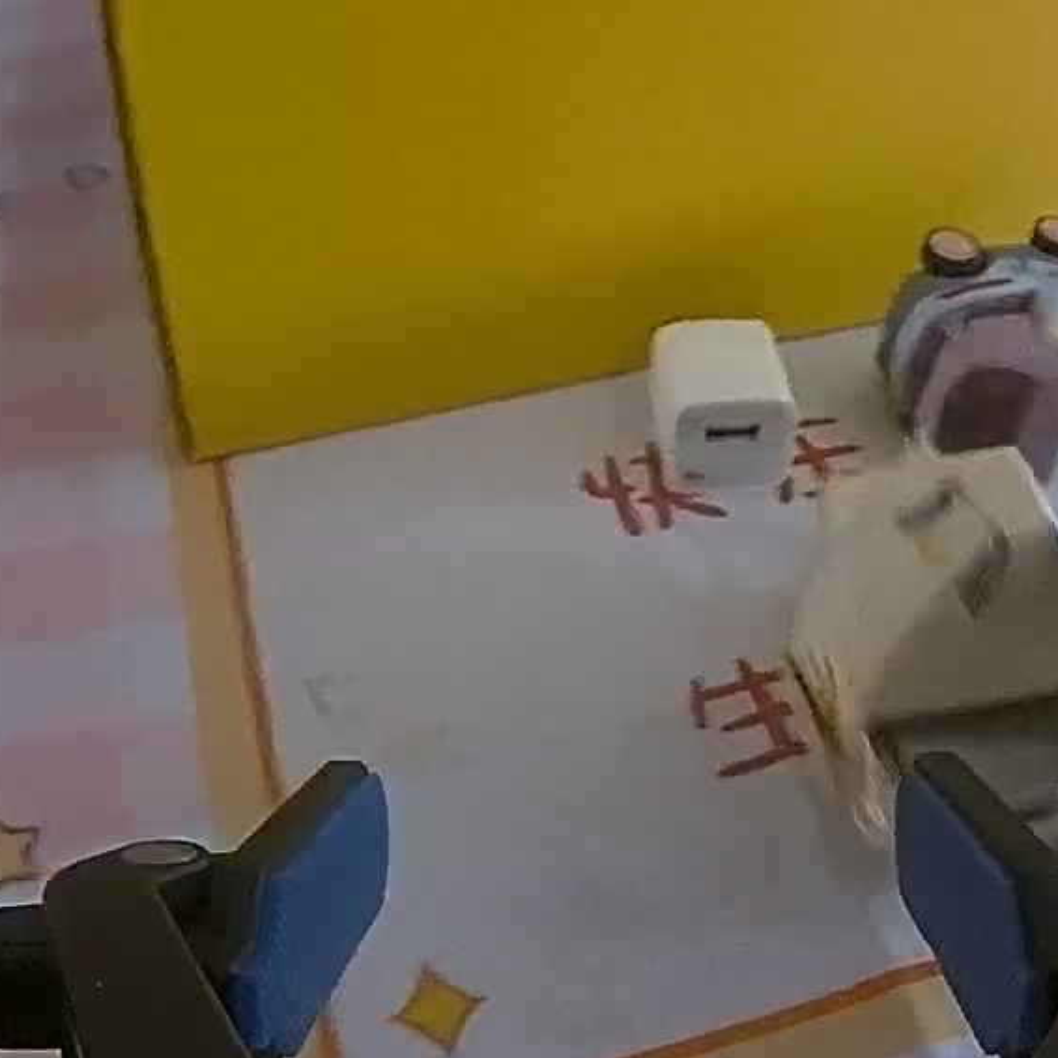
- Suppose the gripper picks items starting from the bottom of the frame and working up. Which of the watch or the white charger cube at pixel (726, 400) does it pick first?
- the watch
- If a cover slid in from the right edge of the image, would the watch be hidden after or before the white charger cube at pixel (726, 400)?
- before
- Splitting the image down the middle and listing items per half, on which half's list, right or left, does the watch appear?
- right
